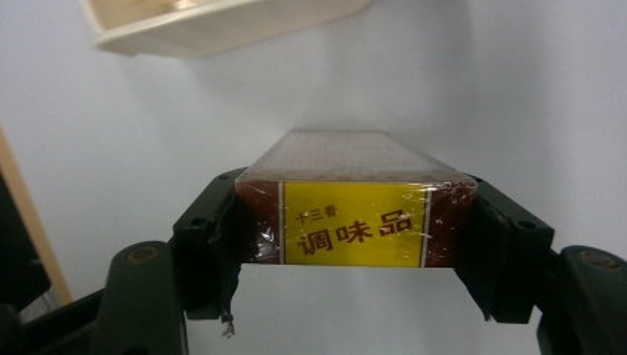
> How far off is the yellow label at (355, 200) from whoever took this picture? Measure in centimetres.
~6.8cm
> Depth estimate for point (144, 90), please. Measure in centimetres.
~19.9cm
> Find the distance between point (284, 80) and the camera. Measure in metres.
~0.193m
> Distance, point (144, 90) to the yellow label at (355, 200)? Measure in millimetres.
~184mm
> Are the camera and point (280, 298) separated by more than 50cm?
no
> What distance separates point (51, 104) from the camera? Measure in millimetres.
~204mm
